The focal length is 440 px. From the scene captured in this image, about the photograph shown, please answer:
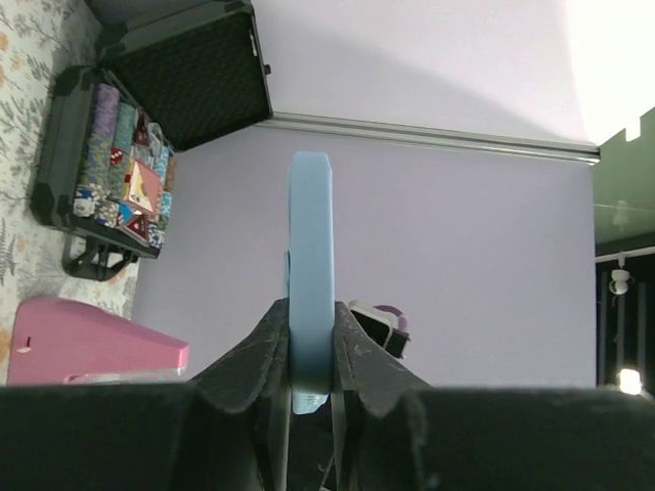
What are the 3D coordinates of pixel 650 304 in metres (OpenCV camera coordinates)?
(1.728, 0.315, 2.366)

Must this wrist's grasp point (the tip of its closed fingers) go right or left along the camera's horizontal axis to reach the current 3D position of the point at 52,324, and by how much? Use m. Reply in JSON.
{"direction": "left", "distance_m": 0.329}

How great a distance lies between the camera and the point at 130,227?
693 millimetres

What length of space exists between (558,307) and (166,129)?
0.843 m

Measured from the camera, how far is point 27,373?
51.3 cm

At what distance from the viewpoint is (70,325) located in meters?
0.526

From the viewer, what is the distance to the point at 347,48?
0.707 m

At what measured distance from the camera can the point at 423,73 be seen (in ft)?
2.489

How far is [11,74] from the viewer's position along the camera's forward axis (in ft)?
1.539

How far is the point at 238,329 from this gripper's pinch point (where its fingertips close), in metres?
0.779

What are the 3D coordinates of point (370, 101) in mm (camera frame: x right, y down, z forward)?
(85, -282, 867)

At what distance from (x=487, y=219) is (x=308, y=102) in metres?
0.446

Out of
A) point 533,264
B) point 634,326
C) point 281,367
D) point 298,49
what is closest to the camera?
point 281,367

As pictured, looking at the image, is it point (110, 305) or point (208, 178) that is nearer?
point (110, 305)

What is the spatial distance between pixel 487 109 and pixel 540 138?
6.77 inches

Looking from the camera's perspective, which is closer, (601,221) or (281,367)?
(281,367)

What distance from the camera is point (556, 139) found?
952 millimetres

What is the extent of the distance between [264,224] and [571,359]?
2.244 ft

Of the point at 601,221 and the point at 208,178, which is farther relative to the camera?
the point at 601,221

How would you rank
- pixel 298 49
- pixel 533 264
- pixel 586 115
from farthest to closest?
pixel 533 264 > pixel 586 115 > pixel 298 49

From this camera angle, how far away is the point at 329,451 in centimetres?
31.6

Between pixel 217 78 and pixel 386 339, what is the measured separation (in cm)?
51.5

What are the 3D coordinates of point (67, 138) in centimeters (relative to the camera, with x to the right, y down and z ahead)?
(-31.9, -13.1, 52.9)

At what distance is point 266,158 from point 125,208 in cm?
36.4

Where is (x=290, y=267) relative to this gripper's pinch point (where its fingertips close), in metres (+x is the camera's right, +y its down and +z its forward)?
(-0.005, -0.014, -0.028)

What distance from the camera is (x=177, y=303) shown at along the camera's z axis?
895 millimetres

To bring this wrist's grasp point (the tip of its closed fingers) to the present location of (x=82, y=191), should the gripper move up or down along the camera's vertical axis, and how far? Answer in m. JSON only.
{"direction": "up", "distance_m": 0.087}
